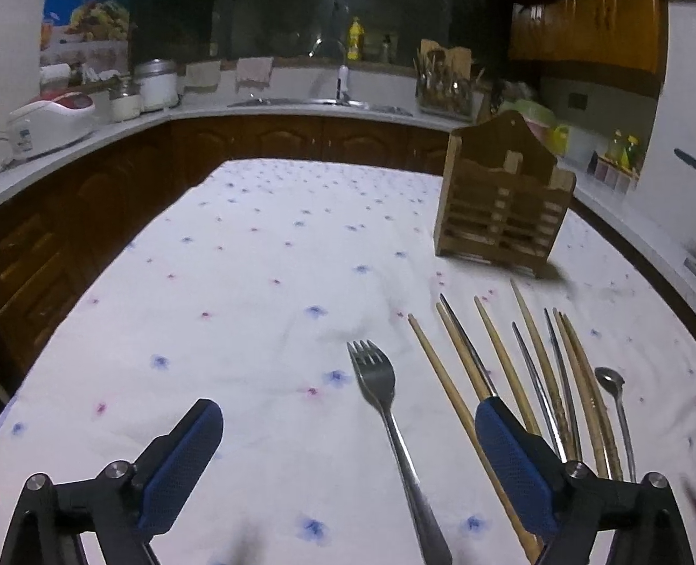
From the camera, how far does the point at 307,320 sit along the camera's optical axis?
26.2 cm

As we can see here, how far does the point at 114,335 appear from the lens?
0.219 meters

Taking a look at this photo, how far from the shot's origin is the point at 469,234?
35.8cm

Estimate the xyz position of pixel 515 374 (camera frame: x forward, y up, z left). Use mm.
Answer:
(227, -69, -130)

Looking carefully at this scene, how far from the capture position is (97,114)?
1.149m

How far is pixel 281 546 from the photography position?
12.2cm

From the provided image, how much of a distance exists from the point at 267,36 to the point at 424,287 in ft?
6.706

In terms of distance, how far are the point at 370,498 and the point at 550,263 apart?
39.6 cm

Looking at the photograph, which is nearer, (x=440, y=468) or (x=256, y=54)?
(x=440, y=468)

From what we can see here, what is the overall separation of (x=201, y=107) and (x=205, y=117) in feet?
0.626

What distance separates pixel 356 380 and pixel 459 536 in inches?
4.84

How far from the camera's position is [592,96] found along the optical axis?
1133 millimetres

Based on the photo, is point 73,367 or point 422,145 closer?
point 73,367

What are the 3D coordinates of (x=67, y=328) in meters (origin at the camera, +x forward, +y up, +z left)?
(0.214, -0.034, 0.249)

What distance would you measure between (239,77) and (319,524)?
2.019m

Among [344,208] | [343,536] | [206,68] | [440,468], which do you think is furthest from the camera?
[206,68]

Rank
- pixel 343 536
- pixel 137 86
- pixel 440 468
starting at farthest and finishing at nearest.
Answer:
pixel 137 86 > pixel 440 468 > pixel 343 536

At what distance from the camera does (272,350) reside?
0.231 meters

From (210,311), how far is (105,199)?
1039 mm

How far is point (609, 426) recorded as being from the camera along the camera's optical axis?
0.605 ft

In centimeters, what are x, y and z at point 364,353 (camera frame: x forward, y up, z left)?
(23.4, -5.1, -1.2)

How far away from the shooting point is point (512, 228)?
0.341m
